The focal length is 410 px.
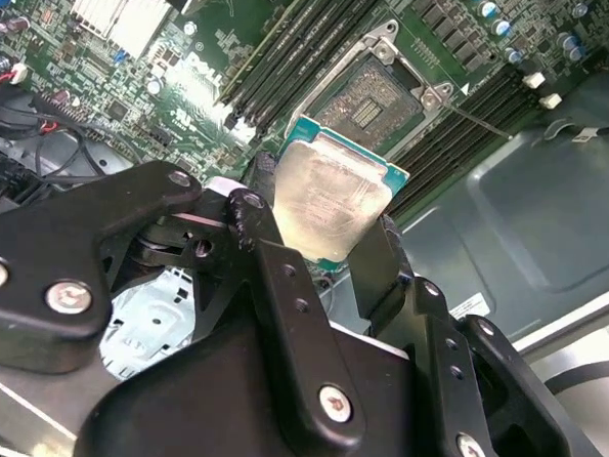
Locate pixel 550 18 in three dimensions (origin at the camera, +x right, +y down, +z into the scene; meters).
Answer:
(0.149, -0.127, 0.248)

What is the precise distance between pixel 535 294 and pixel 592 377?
0.18m

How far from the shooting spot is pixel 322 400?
0.202 ft

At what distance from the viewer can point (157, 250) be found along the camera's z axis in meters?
0.10

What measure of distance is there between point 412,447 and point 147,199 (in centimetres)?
7.3

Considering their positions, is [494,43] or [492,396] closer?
[492,396]

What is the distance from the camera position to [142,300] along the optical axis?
272mm

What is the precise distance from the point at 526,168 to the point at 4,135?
0.35 meters

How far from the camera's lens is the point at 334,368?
68mm

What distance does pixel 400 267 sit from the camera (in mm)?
129

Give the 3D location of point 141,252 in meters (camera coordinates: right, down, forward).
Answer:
(-0.040, 0.006, 0.098)

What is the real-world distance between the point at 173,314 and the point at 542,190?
0.25 meters

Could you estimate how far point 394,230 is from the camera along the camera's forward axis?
15.0 cm

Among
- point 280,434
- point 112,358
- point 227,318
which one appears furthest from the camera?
point 112,358

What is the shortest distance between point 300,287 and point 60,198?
0.05m

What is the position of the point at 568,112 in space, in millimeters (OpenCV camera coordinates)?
(172, -76, 267)

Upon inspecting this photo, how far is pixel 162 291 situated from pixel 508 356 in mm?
219

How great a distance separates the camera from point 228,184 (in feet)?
0.41

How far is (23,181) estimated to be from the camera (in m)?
0.24

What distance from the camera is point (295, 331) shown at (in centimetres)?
7.1

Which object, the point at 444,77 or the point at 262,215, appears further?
the point at 444,77

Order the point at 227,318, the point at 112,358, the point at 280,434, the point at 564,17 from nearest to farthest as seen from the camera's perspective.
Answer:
1. the point at 280,434
2. the point at 227,318
3. the point at 564,17
4. the point at 112,358

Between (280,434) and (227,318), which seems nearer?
(280,434)
